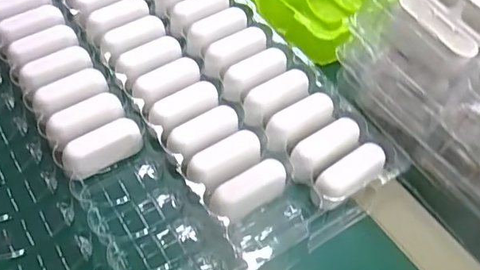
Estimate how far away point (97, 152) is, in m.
0.370
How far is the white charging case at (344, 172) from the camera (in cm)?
37.1
